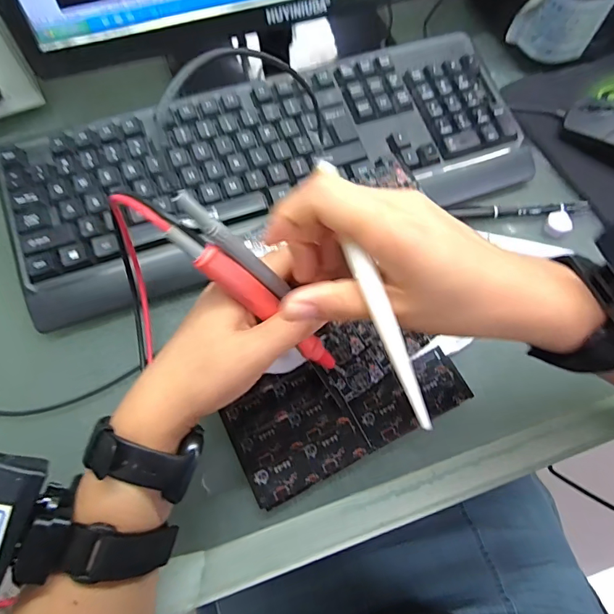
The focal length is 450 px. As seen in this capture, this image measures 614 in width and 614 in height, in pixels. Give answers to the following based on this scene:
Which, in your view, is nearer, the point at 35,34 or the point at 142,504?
the point at 142,504

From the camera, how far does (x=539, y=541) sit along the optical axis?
50.5 centimetres

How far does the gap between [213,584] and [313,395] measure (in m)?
0.14

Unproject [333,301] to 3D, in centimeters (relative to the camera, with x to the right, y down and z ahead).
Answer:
(1.3, -0.3, 21.7)

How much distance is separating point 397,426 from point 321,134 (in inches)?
9.83

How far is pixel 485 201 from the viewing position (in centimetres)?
40.8

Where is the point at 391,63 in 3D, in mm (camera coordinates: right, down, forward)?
(78, -223, 419)

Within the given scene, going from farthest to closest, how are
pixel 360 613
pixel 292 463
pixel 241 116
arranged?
pixel 360 613 > pixel 241 116 > pixel 292 463

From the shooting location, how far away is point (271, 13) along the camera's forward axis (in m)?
0.39

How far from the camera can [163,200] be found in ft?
1.19

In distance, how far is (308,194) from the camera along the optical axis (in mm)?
207

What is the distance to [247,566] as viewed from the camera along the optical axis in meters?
0.29

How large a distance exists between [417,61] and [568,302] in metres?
0.30

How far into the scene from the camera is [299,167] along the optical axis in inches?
14.93

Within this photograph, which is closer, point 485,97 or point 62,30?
point 62,30

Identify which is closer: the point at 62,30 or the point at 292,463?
the point at 292,463

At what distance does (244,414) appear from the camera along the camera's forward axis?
1.046 feet

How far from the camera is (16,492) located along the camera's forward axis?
0.713ft

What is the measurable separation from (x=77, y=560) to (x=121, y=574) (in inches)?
0.94

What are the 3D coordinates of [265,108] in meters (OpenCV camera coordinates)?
(-0.035, -0.170, 0.392)

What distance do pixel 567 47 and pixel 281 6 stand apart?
291mm

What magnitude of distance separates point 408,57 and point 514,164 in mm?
139

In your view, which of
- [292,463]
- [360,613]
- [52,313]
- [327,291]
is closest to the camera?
[327,291]
